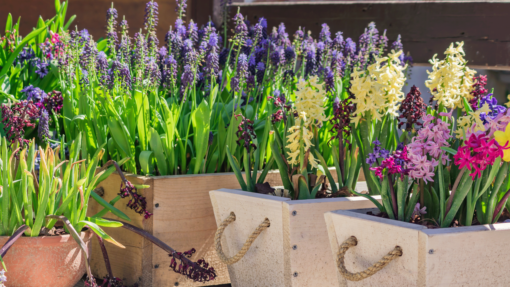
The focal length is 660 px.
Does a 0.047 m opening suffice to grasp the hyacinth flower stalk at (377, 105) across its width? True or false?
false
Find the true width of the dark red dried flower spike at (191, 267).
About 0.06 m across.
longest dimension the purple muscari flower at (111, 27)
close to 0.10 m
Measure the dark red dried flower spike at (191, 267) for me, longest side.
close to 0.09 m
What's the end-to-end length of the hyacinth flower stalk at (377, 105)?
It's about 0.27 m long.
